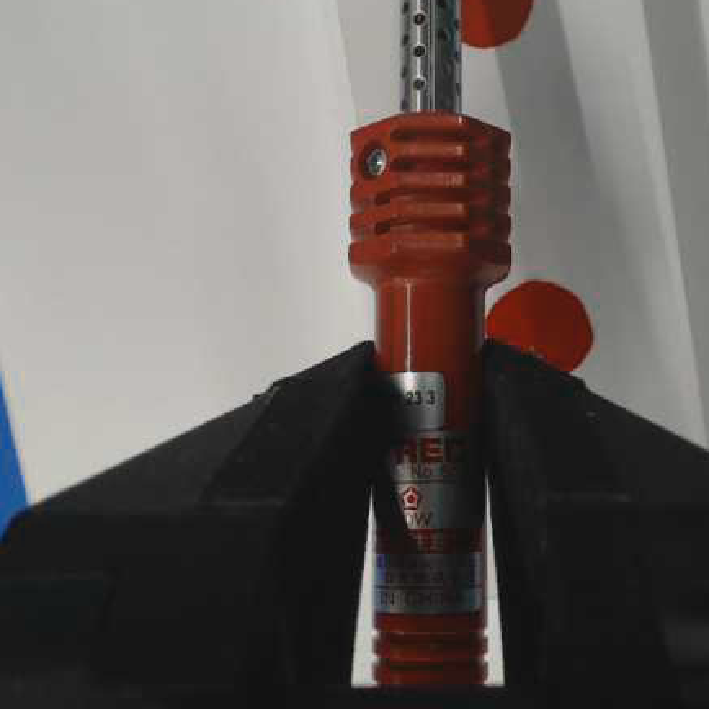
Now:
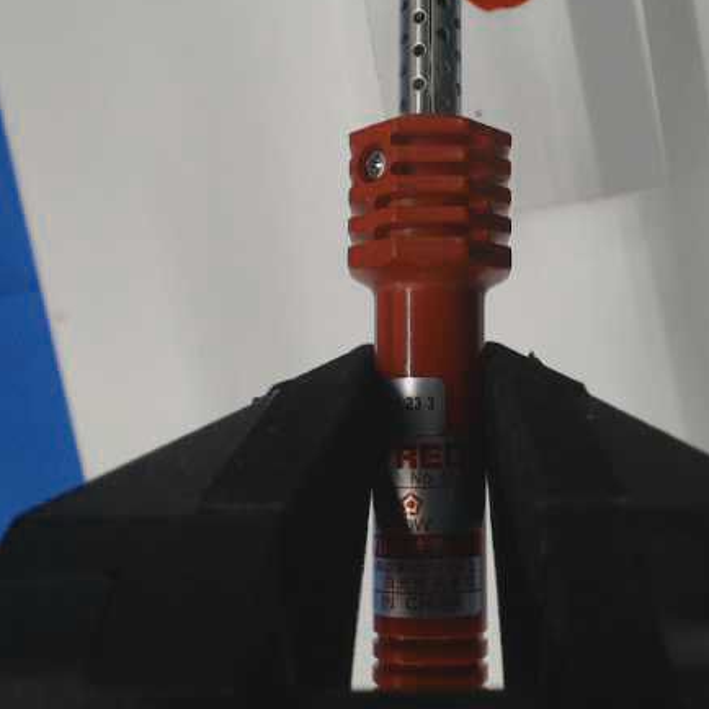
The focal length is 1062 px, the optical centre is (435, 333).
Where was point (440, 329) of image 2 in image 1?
moved
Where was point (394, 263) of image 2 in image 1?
moved
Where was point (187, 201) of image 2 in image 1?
hidden
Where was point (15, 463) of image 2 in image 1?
out of view
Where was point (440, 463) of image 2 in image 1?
moved
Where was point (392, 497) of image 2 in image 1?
moved
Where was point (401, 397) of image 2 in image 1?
moved
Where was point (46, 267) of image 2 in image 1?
hidden
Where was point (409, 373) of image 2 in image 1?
moved
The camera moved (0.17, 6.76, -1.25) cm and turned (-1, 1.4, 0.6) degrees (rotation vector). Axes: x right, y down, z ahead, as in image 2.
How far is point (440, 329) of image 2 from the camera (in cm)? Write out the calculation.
Match in image 1: it moved, so can't triangulate
Estimated depth ~ 15.1 cm
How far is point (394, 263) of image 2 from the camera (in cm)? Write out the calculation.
Match in image 1: it moved, so can't triangulate
Estimated depth ~ 14.9 cm
